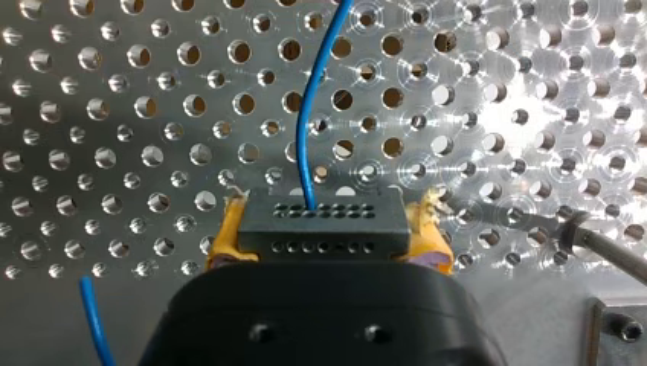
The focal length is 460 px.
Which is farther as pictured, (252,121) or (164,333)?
(252,121)

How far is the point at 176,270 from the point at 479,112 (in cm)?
14.6

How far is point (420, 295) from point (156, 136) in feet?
0.479

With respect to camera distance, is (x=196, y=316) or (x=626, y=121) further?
(x=626, y=121)

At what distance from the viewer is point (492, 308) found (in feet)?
0.667

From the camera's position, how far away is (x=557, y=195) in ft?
0.628

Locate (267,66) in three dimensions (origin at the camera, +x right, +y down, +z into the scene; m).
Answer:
(-0.022, -0.049, 0.183)

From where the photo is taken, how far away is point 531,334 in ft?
0.674

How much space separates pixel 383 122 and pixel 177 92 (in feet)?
0.278

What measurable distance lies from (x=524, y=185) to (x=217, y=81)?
0.134m

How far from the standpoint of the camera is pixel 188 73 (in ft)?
0.605

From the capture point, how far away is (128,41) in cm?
18.2

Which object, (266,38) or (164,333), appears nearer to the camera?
(164,333)

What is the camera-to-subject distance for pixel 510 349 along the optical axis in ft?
0.681

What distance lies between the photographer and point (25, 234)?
0.663 feet

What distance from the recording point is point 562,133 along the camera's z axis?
0.609 feet

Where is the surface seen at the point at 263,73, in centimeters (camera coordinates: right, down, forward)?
(-2.4, -4.6, 18.5)

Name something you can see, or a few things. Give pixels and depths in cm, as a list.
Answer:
- connector (319,231): 11.6 cm
